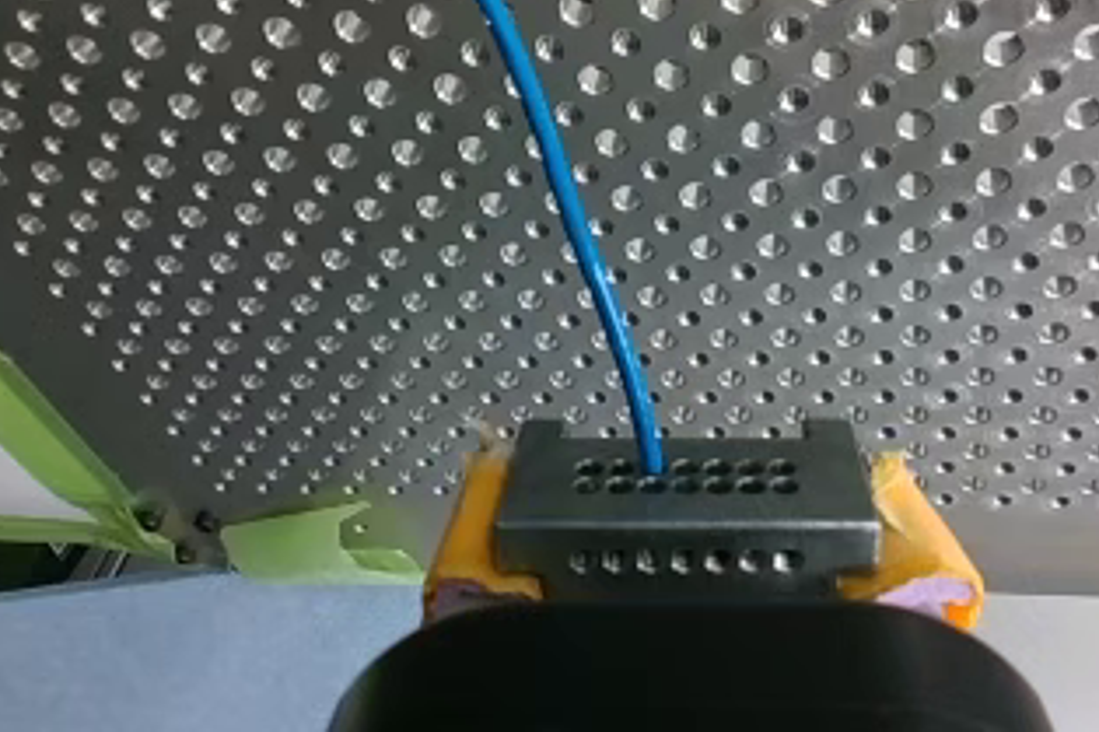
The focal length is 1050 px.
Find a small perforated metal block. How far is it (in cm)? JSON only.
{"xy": [750, 523], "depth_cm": 11.1}
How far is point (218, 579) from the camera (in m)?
0.509
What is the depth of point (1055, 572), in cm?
41.7
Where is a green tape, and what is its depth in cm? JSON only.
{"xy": [288, 548], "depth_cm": 46.4}
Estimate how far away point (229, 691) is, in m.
0.568
